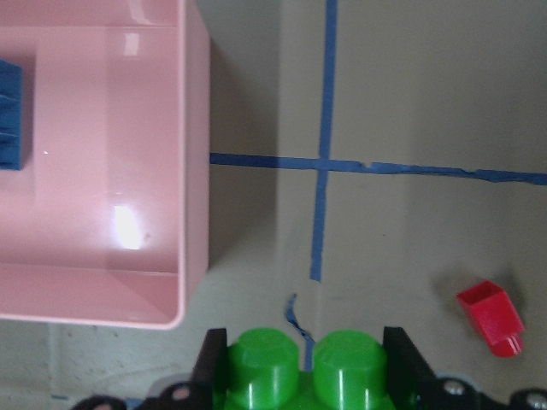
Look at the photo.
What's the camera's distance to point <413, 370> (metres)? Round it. Approximately 0.12 metres.
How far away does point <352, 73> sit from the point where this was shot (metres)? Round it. Approximately 0.34 metres.
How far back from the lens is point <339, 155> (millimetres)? Approximately 349 millimetres.
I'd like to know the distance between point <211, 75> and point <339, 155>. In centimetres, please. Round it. Approximately 13 centimetres.
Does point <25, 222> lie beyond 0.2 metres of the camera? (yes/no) Yes.
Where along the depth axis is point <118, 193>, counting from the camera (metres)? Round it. Approximately 0.36 metres.
